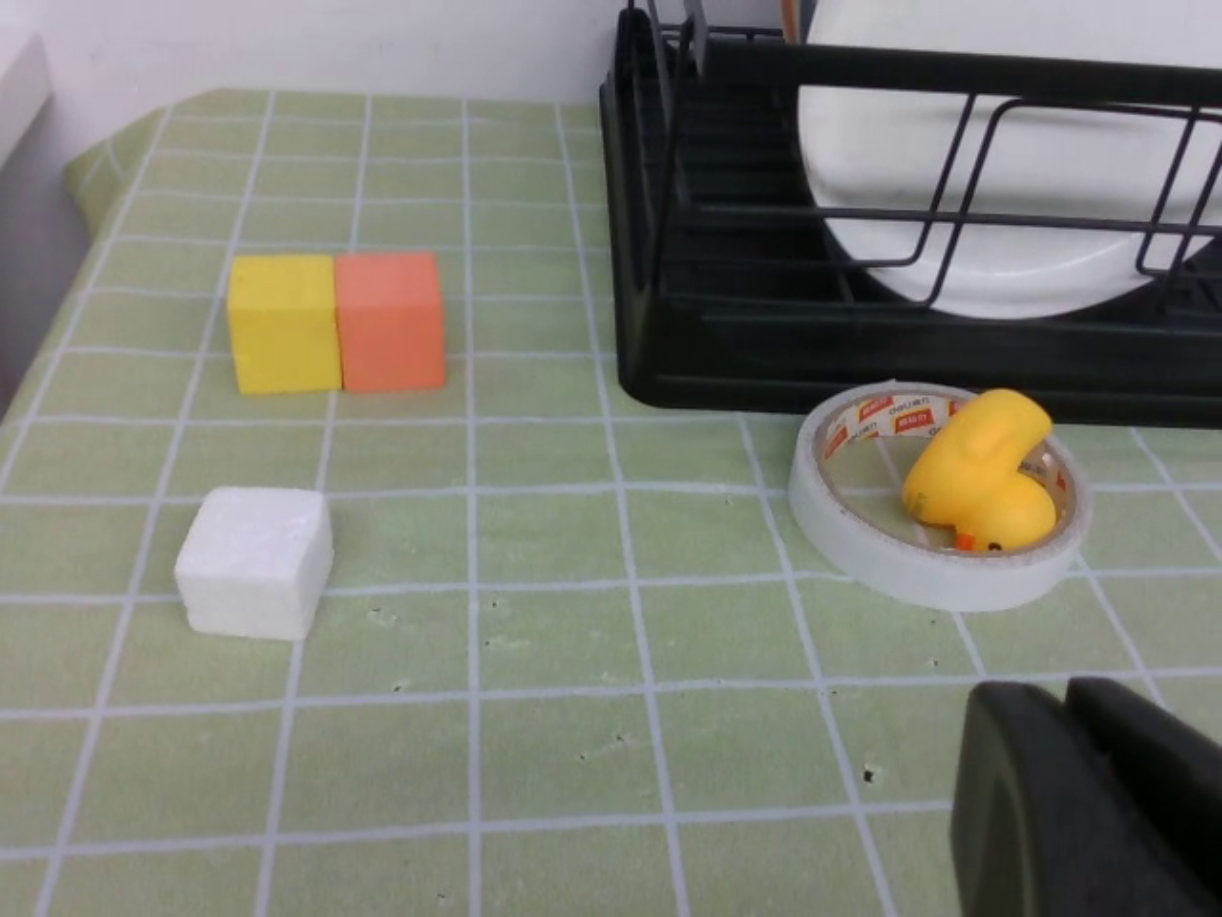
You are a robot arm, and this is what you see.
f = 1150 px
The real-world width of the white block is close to forty-four millimetres.
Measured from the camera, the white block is three hundred twenty-nine millimetres away.
